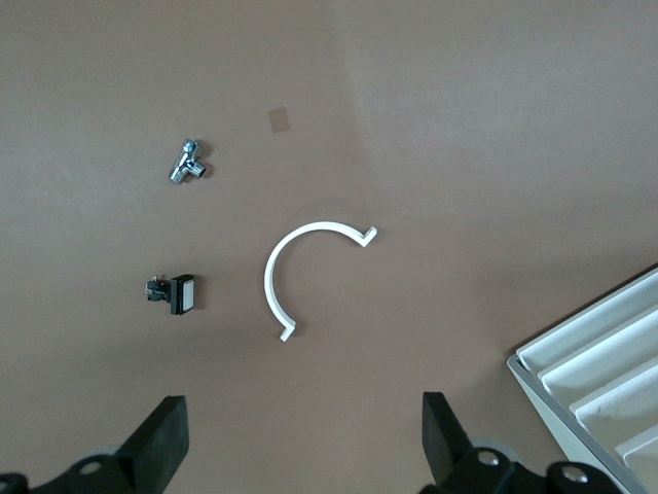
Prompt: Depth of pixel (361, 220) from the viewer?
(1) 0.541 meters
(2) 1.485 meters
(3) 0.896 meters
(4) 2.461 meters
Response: 1

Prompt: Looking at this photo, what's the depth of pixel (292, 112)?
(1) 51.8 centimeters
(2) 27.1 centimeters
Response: 1

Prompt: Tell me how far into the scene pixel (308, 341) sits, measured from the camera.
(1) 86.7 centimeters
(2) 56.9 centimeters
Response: 2

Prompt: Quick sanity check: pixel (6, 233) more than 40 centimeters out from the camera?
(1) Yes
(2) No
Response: 1

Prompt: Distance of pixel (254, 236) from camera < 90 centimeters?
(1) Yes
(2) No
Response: 1

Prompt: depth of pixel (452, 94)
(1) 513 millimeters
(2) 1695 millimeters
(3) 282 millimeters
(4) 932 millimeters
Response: 1

